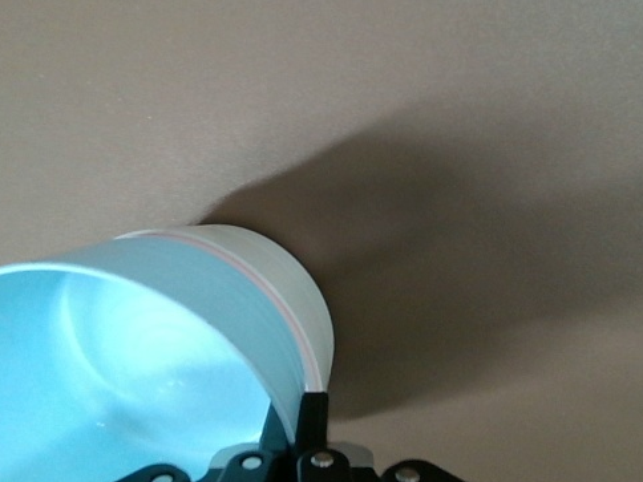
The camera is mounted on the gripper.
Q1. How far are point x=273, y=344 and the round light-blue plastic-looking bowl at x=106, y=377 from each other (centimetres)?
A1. roughly 8cm

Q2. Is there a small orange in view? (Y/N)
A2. N

